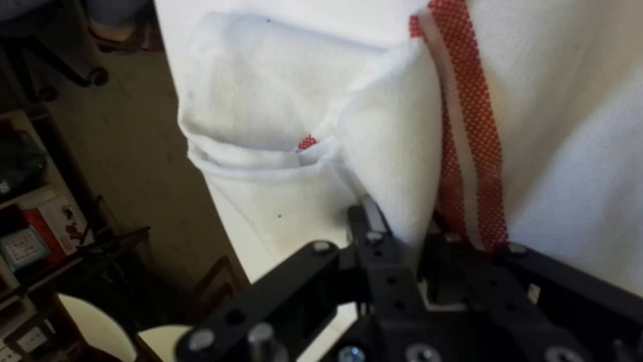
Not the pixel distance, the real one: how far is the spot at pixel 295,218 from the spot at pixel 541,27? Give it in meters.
~0.120 meters

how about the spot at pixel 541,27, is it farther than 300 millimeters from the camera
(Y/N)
N

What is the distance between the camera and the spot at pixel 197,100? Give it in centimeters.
~17.8 centimeters

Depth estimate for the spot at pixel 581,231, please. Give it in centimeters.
~15.1 centimeters

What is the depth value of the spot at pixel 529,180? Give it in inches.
~6.0 inches

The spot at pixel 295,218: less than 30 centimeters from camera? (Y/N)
Y

